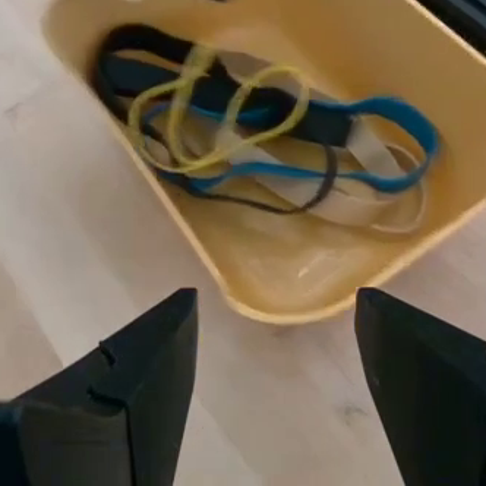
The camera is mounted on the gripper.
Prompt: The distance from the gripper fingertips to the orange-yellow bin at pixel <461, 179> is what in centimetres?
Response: 15.0

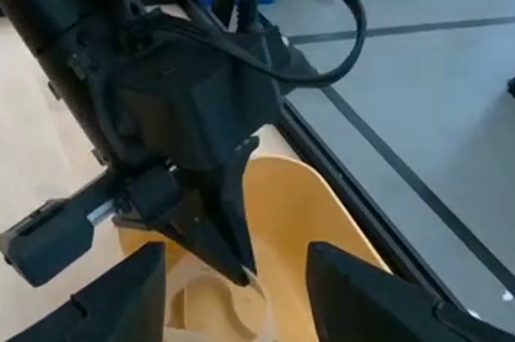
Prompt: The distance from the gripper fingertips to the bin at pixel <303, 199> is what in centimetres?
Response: 23.0

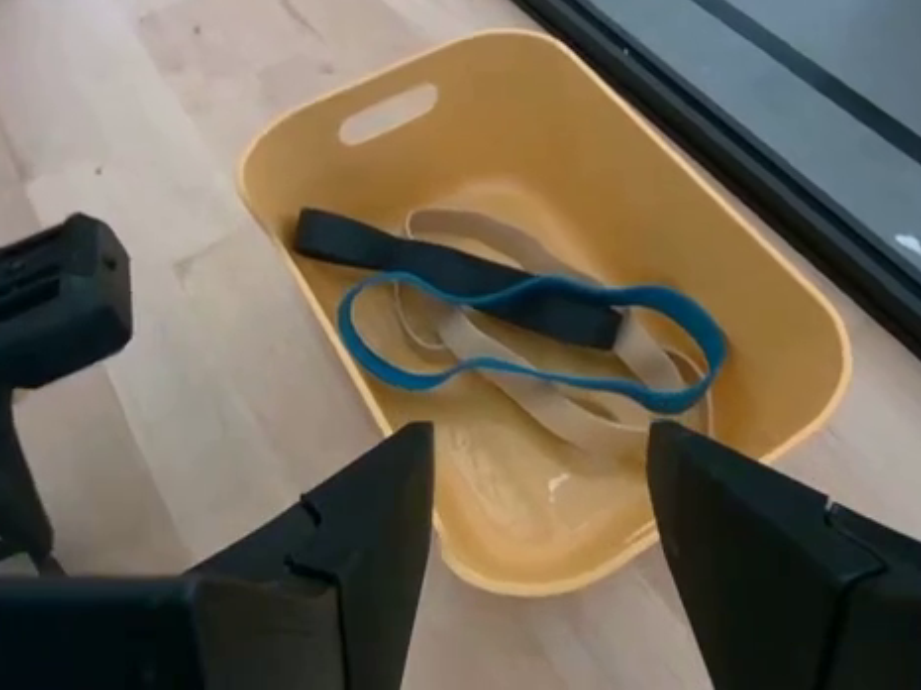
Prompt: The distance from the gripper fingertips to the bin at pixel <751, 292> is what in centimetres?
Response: 14.7

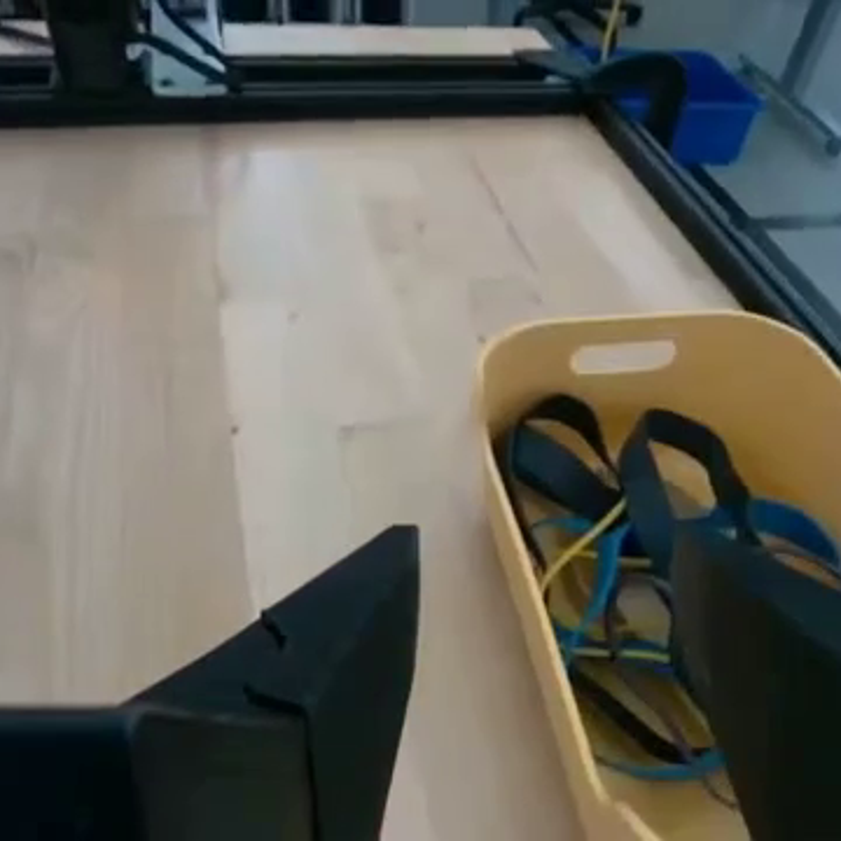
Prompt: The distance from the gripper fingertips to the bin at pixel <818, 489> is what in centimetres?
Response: 23.0

